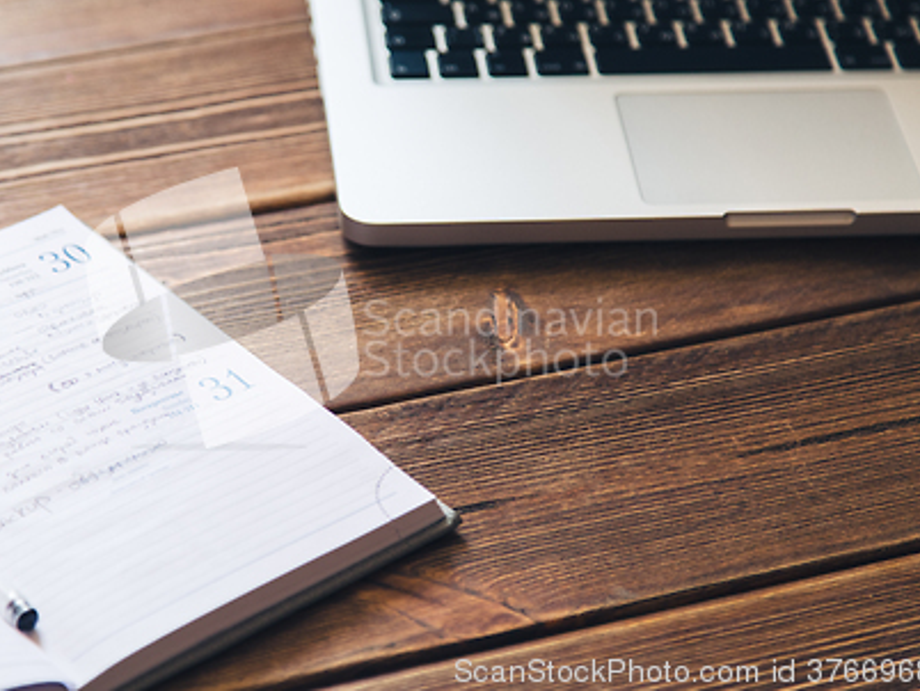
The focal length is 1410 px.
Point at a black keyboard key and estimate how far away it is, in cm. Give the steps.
Location: (710, 60)
Edges: (596, 62), (827, 58)
Size in the image = √((827 − 596)² + (62 − 58)²) = 231 px
Actual size ≈ 9.0 cm
Distance from the camera = focal length × actual size ÷ size in the image = 1410 × 9.0 ÷ 231 = 54.9 cm
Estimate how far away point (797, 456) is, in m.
0.480
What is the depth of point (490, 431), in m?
0.486
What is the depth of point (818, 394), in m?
0.495
